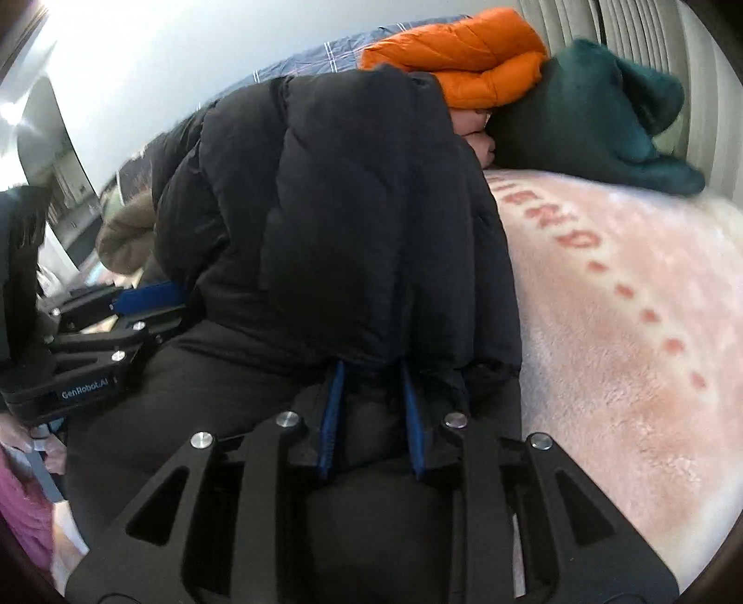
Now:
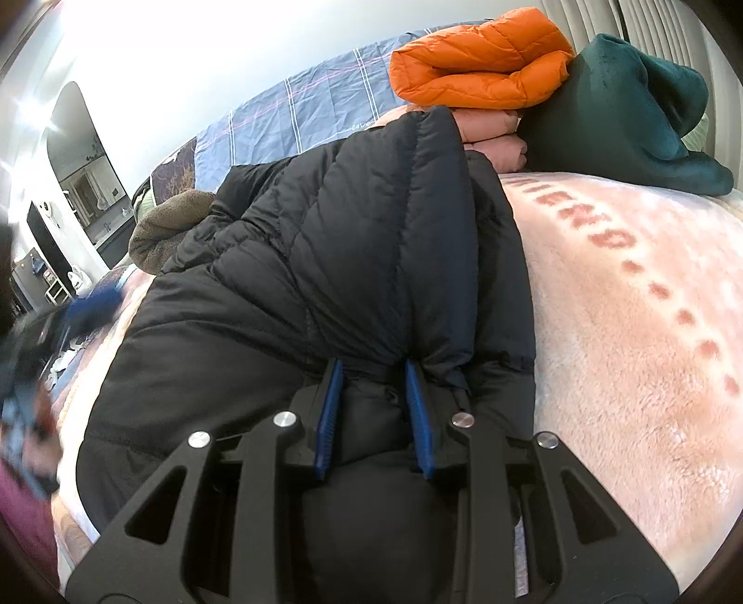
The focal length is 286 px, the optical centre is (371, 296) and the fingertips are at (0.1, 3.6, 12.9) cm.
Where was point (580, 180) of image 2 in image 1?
[547, 179]
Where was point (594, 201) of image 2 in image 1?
[561, 201]
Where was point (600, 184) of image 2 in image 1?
[567, 184]
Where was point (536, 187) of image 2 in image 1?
[502, 185]
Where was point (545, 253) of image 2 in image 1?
[512, 252]
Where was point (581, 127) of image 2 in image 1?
[550, 127]
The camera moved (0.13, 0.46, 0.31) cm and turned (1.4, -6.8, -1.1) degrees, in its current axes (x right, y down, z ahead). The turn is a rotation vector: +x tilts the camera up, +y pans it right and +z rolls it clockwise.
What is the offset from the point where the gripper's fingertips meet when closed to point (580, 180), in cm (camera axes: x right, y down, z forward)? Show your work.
Same point in image 1: (547, 179)
Lens distortion: too large to triangulate
Estimated depth ≈ 18.2 cm
Right of the camera ≈ 18.0 cm
Down from the camera ≈ -10.0 cm
From the fingertips = (right, down, depth) − fingertips = (18.0, -10.0, 18.2) − (0.1, 3.6, 12.9) = (17.9, -13.6, 5.3) cm
Between the fingers? no
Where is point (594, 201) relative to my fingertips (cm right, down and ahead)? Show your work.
Same point in image 1: (561, 201)
Lens distortion: too large to triangulate
Estimated depth ≈ 15.0 cm
Right of the camera ≈ 16.0 cm
Down from the camera ≈ -6.8 cm
From the fingertips = (right, down, depth) − fingertips = (16.0, -6.8, 15.0) − (0.1, 3.6, 12.9) = (15.9, -10.4, 2.1) cm
Between the fingers? no
